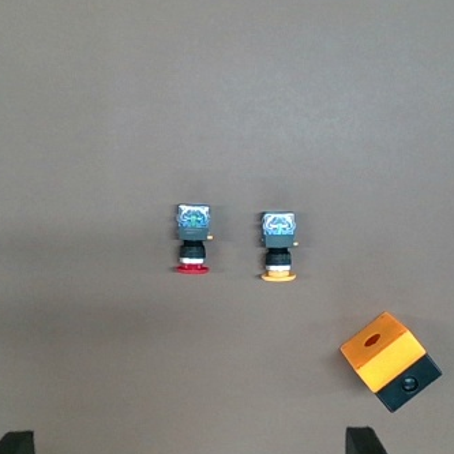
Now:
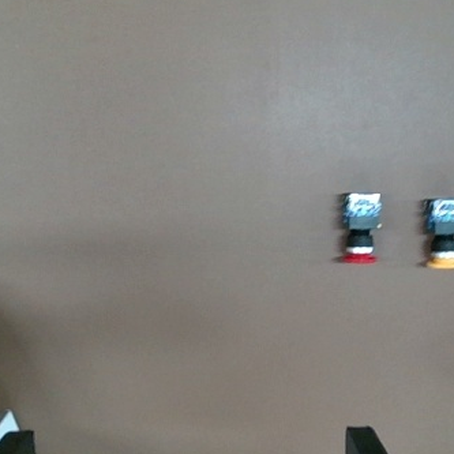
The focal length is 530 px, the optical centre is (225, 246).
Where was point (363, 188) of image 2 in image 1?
[197, 200]
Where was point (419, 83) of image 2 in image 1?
[255, 97]
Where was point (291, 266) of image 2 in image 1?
[128, 273]
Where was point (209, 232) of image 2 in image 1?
[47, 237]
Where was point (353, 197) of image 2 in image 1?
[182, 208]
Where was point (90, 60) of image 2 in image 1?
out of view
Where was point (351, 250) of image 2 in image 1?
[183, 260]
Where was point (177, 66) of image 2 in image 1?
[15, 72]
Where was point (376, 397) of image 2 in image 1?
[216, 406]
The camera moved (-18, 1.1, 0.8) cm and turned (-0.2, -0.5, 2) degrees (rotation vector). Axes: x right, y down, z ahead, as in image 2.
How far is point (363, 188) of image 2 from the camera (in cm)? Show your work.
Same point in image 1: (197, 200)
Lens distortion: small
Without the rotation = (197, 200) rotated by (0.2, 0.5, -2) degrees = (200, 199)
Shift in x = 200 − 363 = -163 px
Pixels from centre = 200 − 225 = -25 px
Depth = (focal length × move right − pixels from centre × move ahead) ÷ shift = (530 × (-18) − (-25) × 0.8) ÷ (-163) = (-9540 − (-20)) ÷ (-163) = -9520 ÷ (-163) = 58.4 cm
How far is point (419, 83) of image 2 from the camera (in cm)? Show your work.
Same point in image 1: (255, 97)
Lens distortion: small
Without the rotation = (255, 97) rotated by (0.2, 0.5, -2) degrees = (254, 94)
Shift in x = 254 − 419 = -165 px
Pixels from centre = 254 − 225 = 29 px
Depth = (focal length × move right − pixels from centre × move ahead) ÷ shift = (530 × (-18) − 29 × 0.8) ÷ (-165) = (-9540 − 23.2) ÷ (-165) = -9563.2 ÷ (-165) = 58.0 cm
